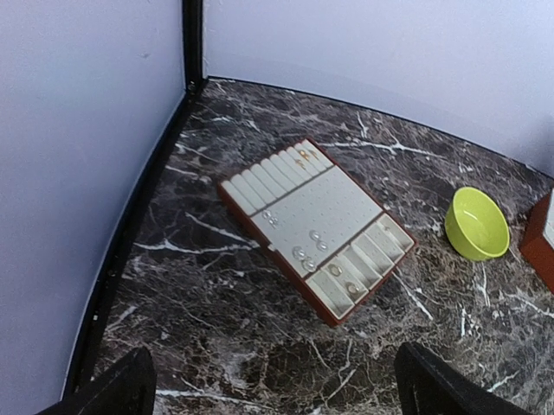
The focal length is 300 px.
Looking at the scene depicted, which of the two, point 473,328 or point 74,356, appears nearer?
point 74,356

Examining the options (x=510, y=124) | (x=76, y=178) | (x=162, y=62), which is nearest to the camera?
(x=76, y=178)

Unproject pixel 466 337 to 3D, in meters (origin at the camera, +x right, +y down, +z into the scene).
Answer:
(0.253, 0.166, 0.299)

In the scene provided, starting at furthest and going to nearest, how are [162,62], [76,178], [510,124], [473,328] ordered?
[510,124], [162,62], [473,328], [76,178]

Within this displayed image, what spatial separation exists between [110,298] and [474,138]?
738mm

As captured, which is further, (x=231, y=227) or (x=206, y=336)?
(x=231, y=227)

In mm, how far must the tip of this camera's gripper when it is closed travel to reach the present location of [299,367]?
207

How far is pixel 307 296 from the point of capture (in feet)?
0.988

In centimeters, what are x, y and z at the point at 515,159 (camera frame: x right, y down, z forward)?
(61.9, -12.3, 56.3)

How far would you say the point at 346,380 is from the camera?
0.867 ft

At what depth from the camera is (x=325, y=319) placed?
293mm

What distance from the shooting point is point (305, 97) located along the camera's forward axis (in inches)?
20.13

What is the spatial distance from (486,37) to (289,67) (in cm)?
38.0

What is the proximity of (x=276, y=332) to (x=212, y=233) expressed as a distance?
13.4 centimetres

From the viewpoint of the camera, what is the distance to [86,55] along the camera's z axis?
223mm

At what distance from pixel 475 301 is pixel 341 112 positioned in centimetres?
37.9

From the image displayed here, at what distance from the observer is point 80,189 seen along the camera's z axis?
0.270m

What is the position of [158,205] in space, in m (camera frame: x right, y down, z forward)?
(-0.137, -0.004, 0.350)

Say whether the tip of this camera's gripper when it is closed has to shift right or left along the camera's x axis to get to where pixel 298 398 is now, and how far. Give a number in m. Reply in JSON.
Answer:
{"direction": "right", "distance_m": 0.026}

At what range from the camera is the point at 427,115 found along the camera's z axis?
538 millimetres

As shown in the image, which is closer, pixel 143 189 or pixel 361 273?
pixel 361 273

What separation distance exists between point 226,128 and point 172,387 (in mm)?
357

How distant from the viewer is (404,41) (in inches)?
16.78

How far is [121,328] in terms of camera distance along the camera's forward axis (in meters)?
0.264

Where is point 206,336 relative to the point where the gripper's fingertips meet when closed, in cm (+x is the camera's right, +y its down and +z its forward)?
(-6.6, 7.5, 18.2)

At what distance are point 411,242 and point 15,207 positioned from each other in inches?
16.47

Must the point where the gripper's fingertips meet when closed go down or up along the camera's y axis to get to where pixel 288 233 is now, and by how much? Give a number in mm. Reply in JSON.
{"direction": "up", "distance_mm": 26}
